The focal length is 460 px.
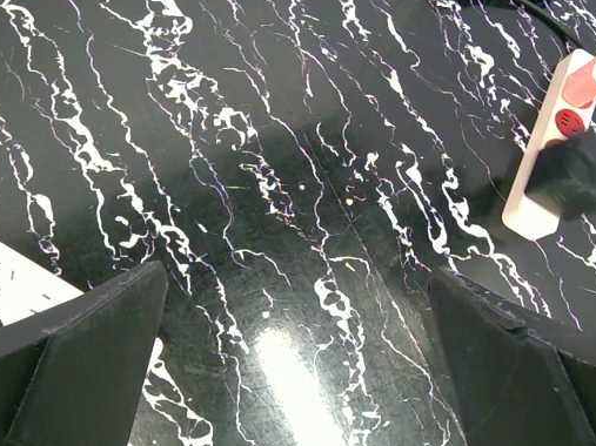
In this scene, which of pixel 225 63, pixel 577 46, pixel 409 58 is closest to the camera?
pixel 225 63

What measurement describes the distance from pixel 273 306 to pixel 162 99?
22.4 centimetres

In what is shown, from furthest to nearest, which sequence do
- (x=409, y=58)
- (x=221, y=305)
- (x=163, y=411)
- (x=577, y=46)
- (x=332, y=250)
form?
1. (x=577, y=46)
2. (x=409, y=58)
3. (x=332, y=250)
4. (x=221, y=305)
5. (x=163, y=411)

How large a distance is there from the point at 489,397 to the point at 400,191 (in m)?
0.374

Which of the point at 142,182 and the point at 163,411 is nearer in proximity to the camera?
the point at 163,411

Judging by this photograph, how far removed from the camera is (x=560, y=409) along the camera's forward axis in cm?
7.5

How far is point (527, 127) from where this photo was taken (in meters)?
0.524

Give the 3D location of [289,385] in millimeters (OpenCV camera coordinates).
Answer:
(-7, 138, 390)

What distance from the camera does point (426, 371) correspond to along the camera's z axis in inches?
16.46

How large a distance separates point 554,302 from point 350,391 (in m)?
0.238

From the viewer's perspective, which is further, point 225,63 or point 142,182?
point 225,63

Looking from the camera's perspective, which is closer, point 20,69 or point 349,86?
point 20,69

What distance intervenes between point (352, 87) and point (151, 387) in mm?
350

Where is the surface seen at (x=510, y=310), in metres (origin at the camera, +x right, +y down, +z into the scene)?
(0.048, 0.020, 0.103)

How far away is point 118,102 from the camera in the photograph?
0.429 meters

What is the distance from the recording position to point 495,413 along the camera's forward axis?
0.100 metres

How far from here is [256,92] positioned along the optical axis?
463 millimetres

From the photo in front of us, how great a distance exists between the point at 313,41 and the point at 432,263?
0.267 m

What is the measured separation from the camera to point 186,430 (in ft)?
1.195

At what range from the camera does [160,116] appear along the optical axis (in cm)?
43.4

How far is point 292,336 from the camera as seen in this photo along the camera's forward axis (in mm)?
402

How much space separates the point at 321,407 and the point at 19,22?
451 mm

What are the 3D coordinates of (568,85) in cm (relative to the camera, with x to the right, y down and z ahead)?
(30.5, -15.6, 50.7)
